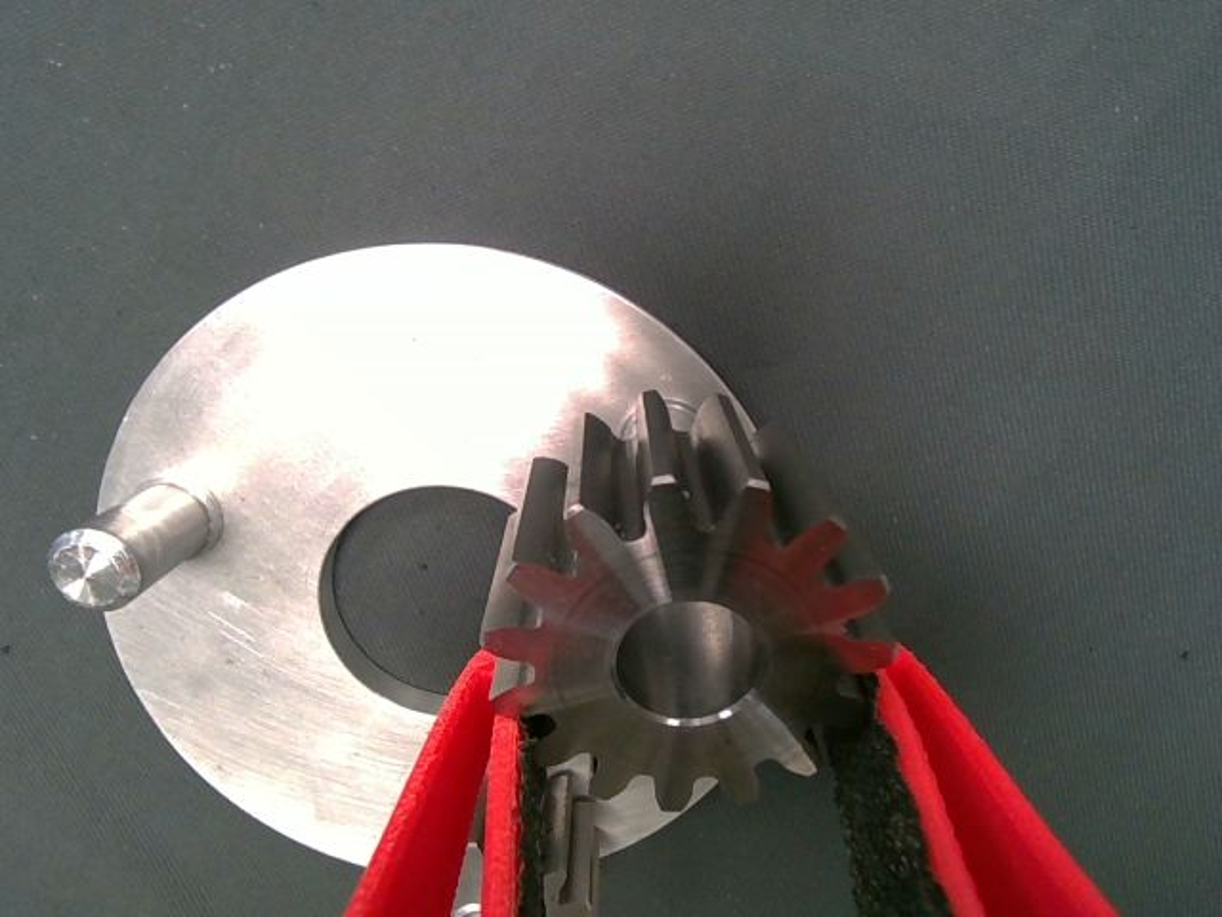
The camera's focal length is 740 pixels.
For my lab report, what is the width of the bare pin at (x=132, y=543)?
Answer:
1.4 cm.
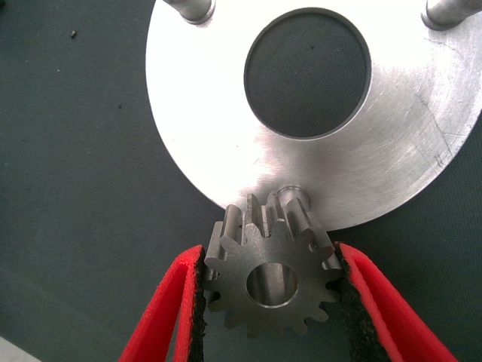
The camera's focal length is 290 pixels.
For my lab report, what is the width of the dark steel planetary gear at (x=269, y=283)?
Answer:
3.8 cm.
